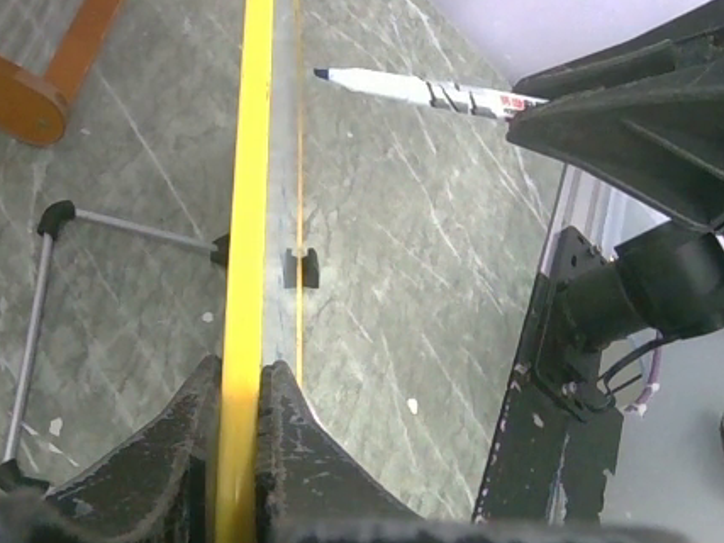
Pixel [92, 516] has a depth from the camera of 0.070 metres.
From the viewpoint of this photo, pixel [629, 150] is 0.266 metres away.
Out of pixel [390, 540] and pixel [370, 197], closest to the camera is pixel [390, 540].
The estimated depth of pixel [423, 151] from the camera is 0.634 metres.
Measured point to point, pixel [692, 431] and pixel [423, 151] are 0.380 metres apart.
In this image, the depth of pixel [662, 204] is roughly 0.277 metres.
